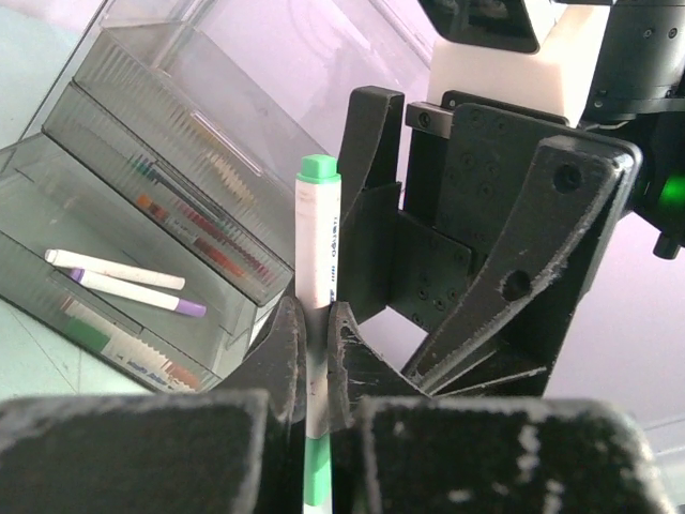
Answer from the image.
Question: Estimate the depth separation of the spot at (223, 170) relative to the spot at (285, 353). I need it in m. Number only.
Answer: 0.271

Question: distance camera the spot at (32, 126)
I need it in m. Number only.
Answer: 0.356

Question: Camera distance of the spot at (288, 130) (m)? Number only.
Answer: 0.509

Question: Figure out the depth difference between the spot at (108, 224) and the closer spot at (451, 350)
I need it in m. Number only.
Answer: 0.277

Question: what is distance between the spot at (285, 353) and the spot at (451, 350)
I need it in m. Number only.
Answer: 0.060

